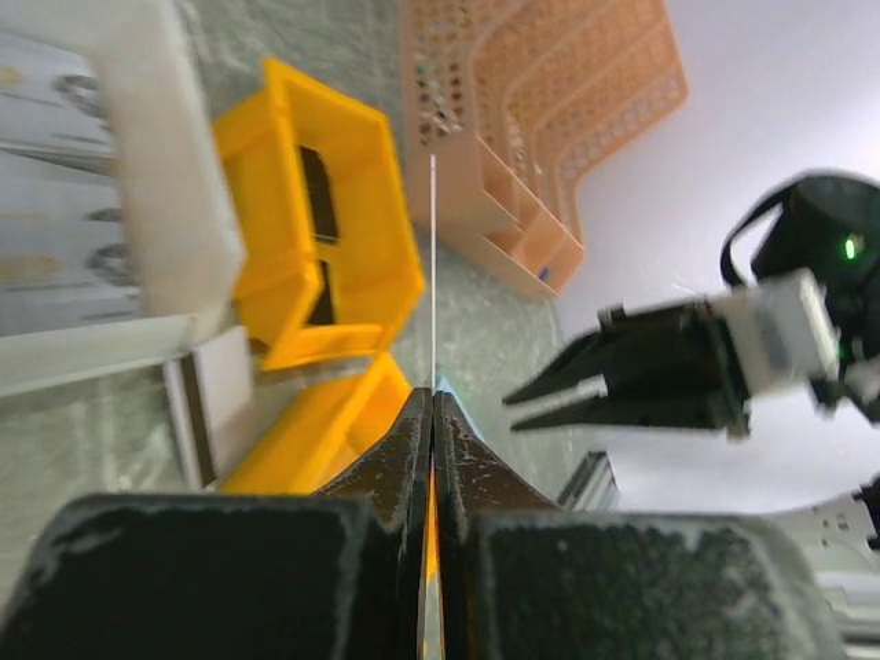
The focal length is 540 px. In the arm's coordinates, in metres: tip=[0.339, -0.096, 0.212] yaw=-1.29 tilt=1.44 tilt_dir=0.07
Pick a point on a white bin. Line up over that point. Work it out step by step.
White bin: at (182, 233)
Spot straight below the gripper: (86, 477)
Gap right in the picture ≈ -0.010 m, after correcting for the viewing angle (in raw pixels, the point is right of the landing spot)
Gap up in the picture ≈ 0.114 m
Picture right, in the arm's axes = (cos(yaw), sin(yaw)) = (cos(-1.29), sin(-1.29)) = (0.277, -0.961)
Picture up, in the arm's axes = (-sin(yaw), cos(yaw)) = (0.961, 0.277)
Move = gap right * picture right + gap up * picture up = -0.010 * (0.277, -0.961) + 0.114 * (0.961, 0.277) = (0.107, 0.041) m
New position = tip + move = (0.339, -0.096) + (0.107, 0.041) = (0.446, -0.055) m
Length of the move = sqrt(0.107^2 + 0.041^2) = 0.115 m
Lined up already (within 0.02 m)? 0.115 >= 0.02, so no
